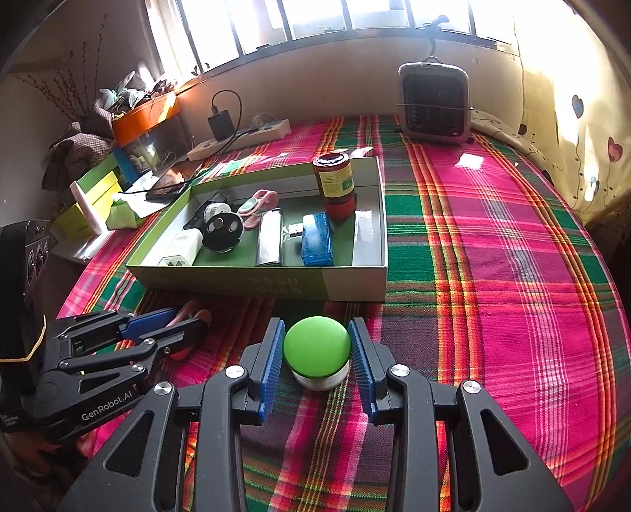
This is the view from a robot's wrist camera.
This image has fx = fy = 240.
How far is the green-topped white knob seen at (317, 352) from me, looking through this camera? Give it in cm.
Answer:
About 10.9 cm from the camera.
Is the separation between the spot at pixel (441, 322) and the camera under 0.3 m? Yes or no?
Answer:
yes
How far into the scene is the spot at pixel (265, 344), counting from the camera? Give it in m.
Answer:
Roughly 0.095 m.
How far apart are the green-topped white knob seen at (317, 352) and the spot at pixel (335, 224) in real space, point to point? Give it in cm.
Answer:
Just about 13.6 cm.
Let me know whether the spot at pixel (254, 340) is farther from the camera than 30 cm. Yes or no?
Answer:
no
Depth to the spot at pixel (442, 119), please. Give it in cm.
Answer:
The camera is 27.9 cm from the spot at pixel (442, 119).
